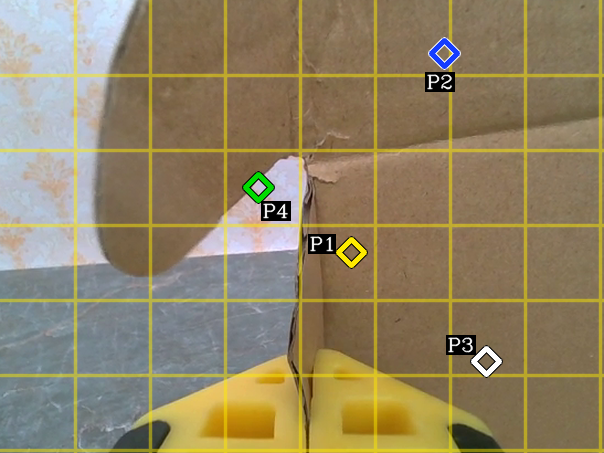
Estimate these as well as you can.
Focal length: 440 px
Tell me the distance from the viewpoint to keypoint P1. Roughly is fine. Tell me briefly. The depth is 0.09 m.
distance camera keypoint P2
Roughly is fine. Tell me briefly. Roughly 0.08 m from the viewpoint.
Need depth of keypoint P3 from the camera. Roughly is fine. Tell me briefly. Somewhere near 0.12 m.
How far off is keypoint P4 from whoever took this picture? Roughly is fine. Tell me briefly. I'd say 0.47 m.
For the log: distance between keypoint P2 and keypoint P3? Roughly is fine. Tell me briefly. Looks like 0.08 m.
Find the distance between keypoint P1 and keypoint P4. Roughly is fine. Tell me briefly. roughly 0.39 m
